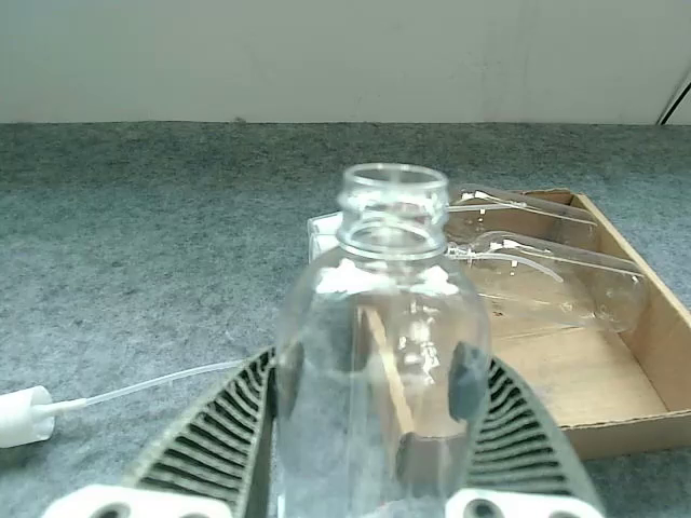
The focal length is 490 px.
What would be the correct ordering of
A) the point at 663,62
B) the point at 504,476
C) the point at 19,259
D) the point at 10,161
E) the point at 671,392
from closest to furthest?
the point at 504,476, the point at 671,392, the point at 19,259, the point at 10,161, the point at 663,62

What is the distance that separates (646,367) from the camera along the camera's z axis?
0.259 meters

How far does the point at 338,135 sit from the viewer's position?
1.448ft

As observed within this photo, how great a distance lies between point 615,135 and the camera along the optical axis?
0.476 metres

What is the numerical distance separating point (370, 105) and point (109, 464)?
358mm

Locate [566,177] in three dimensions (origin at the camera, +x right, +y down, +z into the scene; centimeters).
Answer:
(17.5, -6.9, 41.0)

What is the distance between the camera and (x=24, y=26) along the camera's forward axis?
1.243 ft

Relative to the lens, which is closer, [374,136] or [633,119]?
[374,136]

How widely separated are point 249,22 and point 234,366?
290 millimetres

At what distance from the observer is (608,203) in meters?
0.384

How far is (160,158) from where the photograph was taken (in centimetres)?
39.5

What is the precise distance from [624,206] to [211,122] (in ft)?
1.174

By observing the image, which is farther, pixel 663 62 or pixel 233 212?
pixel 663 62

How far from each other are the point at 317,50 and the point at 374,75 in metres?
0.054

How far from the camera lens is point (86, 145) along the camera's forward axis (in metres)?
0.402

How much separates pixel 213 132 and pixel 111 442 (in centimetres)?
29.0

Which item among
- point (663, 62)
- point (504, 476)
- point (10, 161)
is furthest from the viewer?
point (663, 62)

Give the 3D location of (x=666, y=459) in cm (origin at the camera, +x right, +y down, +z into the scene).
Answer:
(14.3, 9.3, 22.5)

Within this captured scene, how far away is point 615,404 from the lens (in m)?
0.246

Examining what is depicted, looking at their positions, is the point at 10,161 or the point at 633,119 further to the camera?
the point at 633,119

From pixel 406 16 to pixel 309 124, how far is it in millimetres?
124

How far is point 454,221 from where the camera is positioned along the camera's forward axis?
0.271m

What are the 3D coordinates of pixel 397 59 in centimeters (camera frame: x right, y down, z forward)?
(3.5, -17.6, 43.0)
